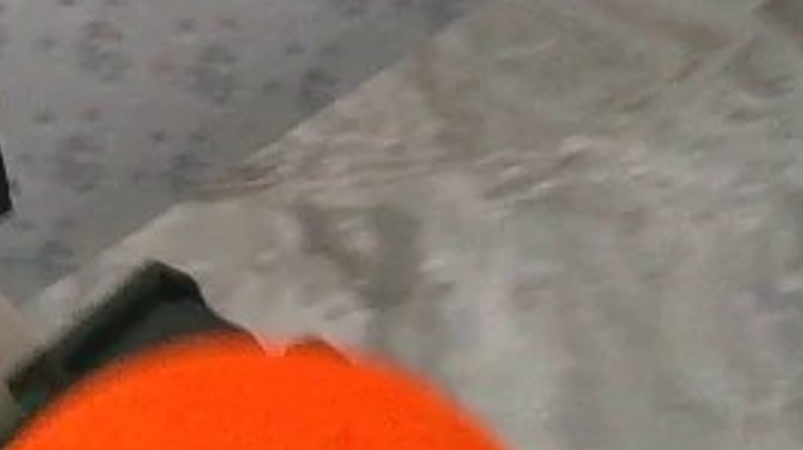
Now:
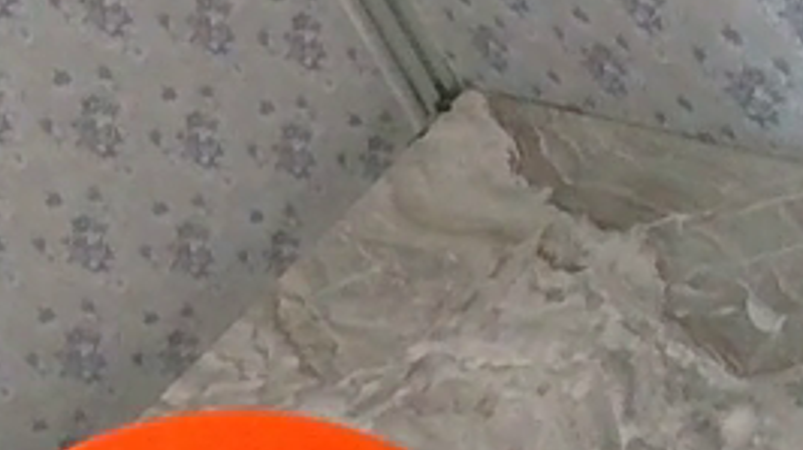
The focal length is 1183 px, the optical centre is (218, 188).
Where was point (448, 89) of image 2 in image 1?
out of view
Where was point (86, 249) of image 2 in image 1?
out of view
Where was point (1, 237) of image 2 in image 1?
out of view
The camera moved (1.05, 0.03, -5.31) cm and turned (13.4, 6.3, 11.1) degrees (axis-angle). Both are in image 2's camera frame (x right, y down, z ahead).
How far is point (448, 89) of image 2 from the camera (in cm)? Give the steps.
In image 1: out of view, so can't triangulate
Depth by eye ≈ 97.2 cm
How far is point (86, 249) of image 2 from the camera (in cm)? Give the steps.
In image 1: out of view, so can't triangulate
Depth by eye ≈ 87.3 cm
